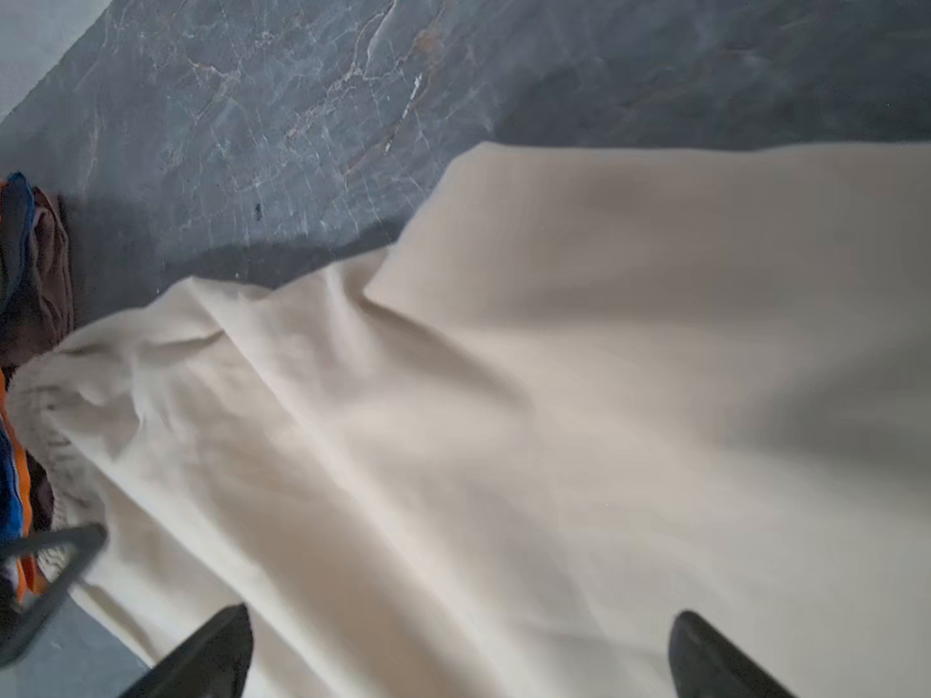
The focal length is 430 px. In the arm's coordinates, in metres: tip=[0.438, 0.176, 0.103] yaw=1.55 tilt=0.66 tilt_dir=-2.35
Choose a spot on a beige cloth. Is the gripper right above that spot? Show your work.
Beige cloth: pixel (719, 385)
Spot straight below the gripper: (549, 528)
Offset right in the picture ~ 0.051 m
Offset up in the picture ~ 0.048 m
Picture right, in the arm's axes = (cos(yaw), sin(yaw)) = (cos(1.55), sin(1.55)) = (0.021, 1.000)
Picture up, in the arm's axes = (-sin(yaw), cos(yaw)) = (-1.000, 0.021)
Move = offset right * picture right + offset up * picture up = 0.051 * (0.021, 1.000) + 0.048 * (-1.000, 0.021) = (-0.047, 0.052) m
Goal = tip + move = (0.438, 0.176) + (-0.047, 0.052) = (0.391, 0.228) m
Distance to move = sqrt((-0.047)**2 + 0.052**2) = 0.070 m
Lined up (within 0.02 m)? 0.070 >= 0.02, so no
